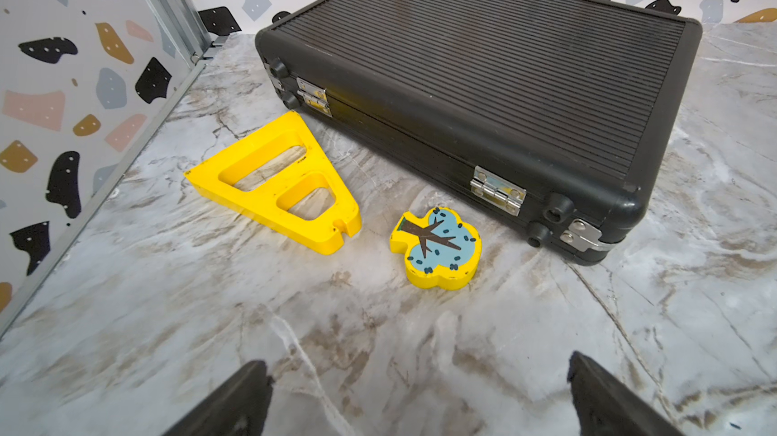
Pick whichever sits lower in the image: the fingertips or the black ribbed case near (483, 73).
In the image, the fingertips appear lower than the black ribbed case near (483, 73).

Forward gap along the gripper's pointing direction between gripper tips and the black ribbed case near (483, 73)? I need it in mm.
Close to 163 mm.

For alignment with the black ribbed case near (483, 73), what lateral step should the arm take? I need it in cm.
4.5 cm to the right, approximately.

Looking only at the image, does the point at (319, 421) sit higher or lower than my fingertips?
In the image, the point at (319, 421) appears lower than the fingertips.

